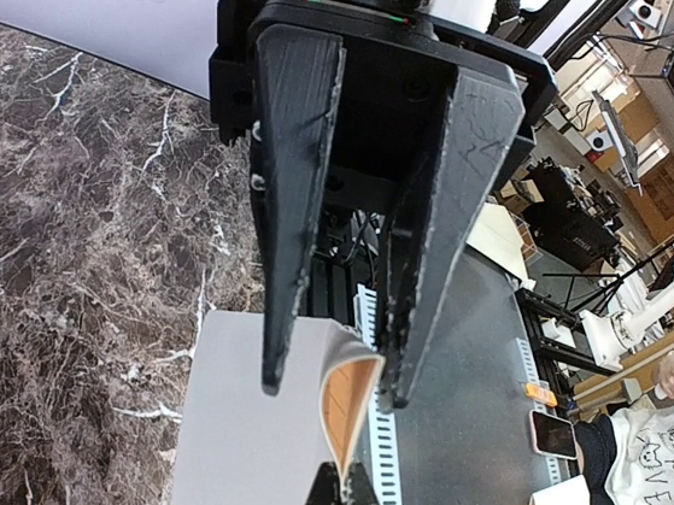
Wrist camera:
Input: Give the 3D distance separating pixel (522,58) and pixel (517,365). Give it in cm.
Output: 67.3 cm
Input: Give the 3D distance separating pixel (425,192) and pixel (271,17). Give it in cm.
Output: 5.8 cm
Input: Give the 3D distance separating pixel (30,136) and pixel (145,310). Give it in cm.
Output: 26.4 cm
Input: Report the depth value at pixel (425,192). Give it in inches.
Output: 3.9 in
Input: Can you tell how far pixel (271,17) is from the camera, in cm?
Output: 9.1 cm
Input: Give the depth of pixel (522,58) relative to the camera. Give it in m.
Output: 0.109 m
